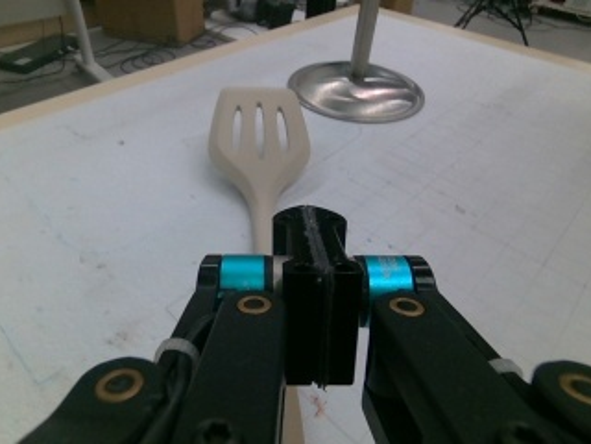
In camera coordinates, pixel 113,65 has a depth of 195 centimeters.
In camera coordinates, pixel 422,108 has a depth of 43 centimeters.
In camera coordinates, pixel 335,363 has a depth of 8 centimeters.
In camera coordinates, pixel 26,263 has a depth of 24 centimeters.
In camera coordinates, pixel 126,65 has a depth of 196 centimeters.
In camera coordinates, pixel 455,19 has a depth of 284 centimeters.
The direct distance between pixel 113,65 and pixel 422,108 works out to 196 centimeters.
